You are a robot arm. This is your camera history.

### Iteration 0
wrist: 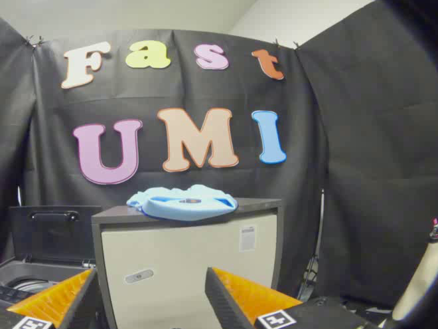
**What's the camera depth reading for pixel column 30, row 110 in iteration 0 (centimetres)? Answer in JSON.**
{"value_cm": 67.4}


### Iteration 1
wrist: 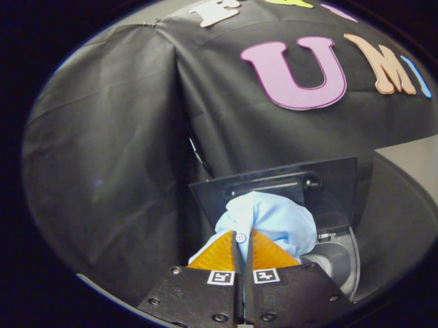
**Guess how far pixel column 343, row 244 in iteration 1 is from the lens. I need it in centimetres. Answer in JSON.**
{"value_cm": 18.8}


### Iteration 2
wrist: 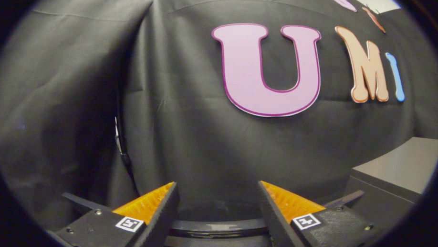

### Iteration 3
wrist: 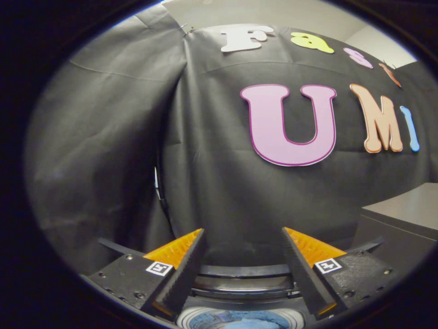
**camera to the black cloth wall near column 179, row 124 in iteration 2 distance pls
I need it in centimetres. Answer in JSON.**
{"value_cm": 39.7}

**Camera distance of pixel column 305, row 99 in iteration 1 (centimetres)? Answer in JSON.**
{"value_cm": 34.7}

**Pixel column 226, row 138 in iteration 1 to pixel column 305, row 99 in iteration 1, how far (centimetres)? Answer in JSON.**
{"value_cm": 28.9}

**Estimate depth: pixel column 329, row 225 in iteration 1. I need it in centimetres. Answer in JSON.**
{"value_cm": 23.3}

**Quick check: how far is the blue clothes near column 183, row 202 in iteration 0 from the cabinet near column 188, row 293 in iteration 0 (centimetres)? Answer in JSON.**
{"value_cm": 19.8}

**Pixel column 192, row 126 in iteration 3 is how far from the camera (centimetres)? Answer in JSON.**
{"value_cm": 44.8}

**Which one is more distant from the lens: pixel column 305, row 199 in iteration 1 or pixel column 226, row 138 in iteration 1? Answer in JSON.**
{"value": "pixel column 226, row 138 in iteration 1"}

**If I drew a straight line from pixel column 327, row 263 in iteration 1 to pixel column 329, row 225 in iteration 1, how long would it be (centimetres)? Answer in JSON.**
{"value_cm": 12.9}

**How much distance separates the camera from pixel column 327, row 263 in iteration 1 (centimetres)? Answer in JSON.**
{"value_cm": 20.6}

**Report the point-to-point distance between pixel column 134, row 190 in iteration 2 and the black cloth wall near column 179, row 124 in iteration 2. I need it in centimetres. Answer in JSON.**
{"value_cm": 23.4}

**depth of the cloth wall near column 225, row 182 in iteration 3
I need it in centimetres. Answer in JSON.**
{"value_cm": 44.0}

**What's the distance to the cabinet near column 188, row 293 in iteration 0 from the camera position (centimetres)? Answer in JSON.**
{"value_cm": 33.3}

